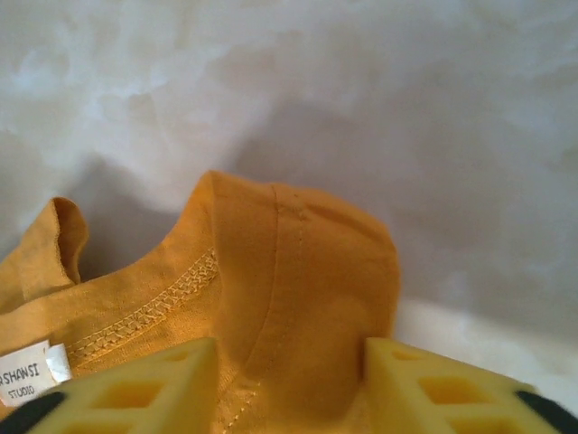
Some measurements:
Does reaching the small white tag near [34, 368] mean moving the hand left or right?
Left.
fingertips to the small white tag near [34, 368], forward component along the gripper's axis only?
Approximately 0.7 centimeters.
